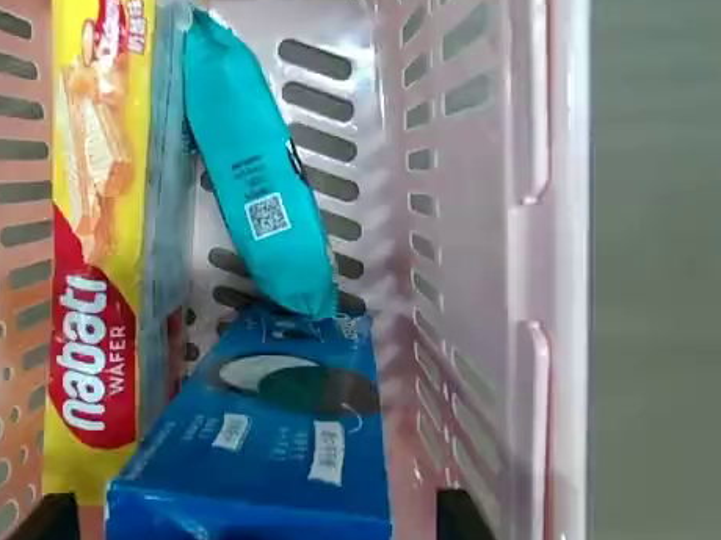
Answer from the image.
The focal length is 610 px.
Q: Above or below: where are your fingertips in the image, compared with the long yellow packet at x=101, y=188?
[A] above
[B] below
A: [B]
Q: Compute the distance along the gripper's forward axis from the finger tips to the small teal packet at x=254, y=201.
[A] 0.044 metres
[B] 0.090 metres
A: [B]
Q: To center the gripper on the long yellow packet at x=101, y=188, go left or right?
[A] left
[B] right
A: [A]
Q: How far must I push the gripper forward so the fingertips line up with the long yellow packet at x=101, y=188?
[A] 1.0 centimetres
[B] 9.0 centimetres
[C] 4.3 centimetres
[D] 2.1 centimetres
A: [C]
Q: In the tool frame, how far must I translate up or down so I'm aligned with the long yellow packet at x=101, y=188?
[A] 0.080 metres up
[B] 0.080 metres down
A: [A]
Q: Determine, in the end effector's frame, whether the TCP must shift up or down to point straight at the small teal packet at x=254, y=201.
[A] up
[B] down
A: [A]
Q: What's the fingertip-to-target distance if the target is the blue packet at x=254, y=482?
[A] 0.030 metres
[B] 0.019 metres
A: [A]
